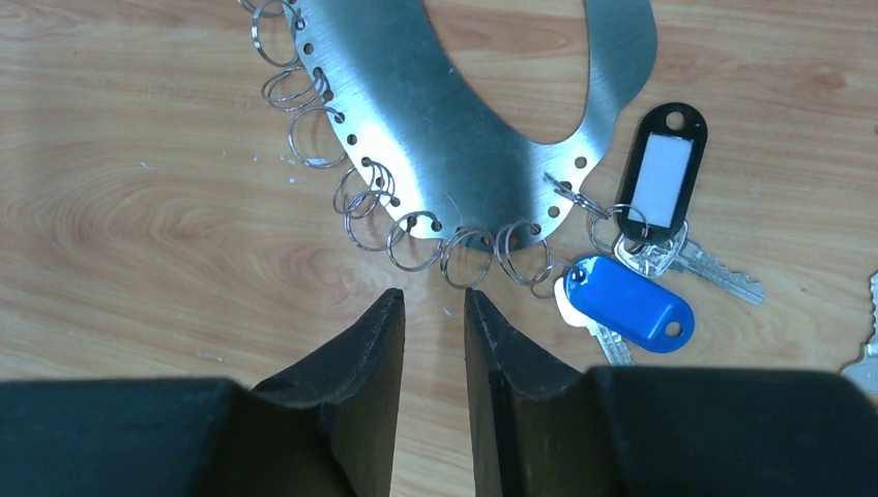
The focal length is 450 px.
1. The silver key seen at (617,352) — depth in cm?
16.4cm
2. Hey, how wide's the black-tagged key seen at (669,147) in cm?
2.2cm
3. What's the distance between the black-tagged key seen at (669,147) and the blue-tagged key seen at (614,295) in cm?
5.4cm
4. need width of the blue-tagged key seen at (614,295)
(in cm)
2.2cm
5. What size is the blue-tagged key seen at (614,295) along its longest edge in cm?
4.8cm
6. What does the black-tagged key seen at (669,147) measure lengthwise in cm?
4.8cm
